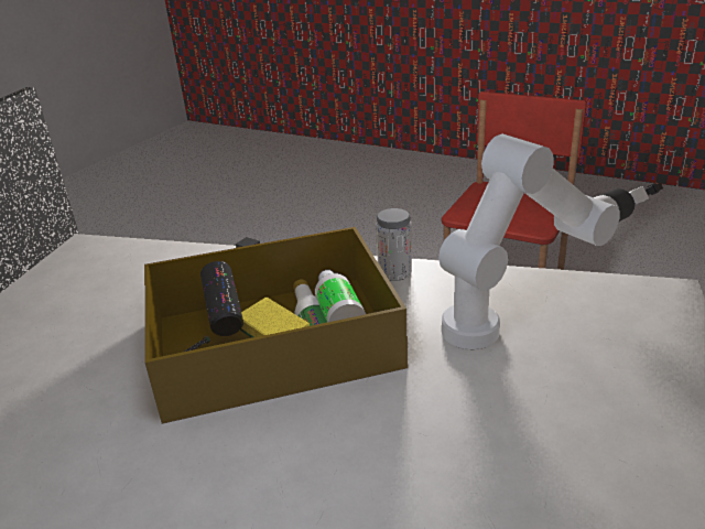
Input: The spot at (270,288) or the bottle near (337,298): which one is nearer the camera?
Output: the bottle near (337,298)
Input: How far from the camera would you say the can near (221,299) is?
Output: ~106.0 centimeters
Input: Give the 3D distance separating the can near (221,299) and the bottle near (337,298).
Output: ~18.7 centimeters
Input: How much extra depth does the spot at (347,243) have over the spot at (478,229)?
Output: ~23.2 centimeters
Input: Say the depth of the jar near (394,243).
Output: ~128.0 centimeters
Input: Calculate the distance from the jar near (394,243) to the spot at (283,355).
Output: ~37.3 centimeters
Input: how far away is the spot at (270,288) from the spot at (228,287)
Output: ~21.1 centimeters
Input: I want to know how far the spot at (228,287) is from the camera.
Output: ~108.7 centimeters
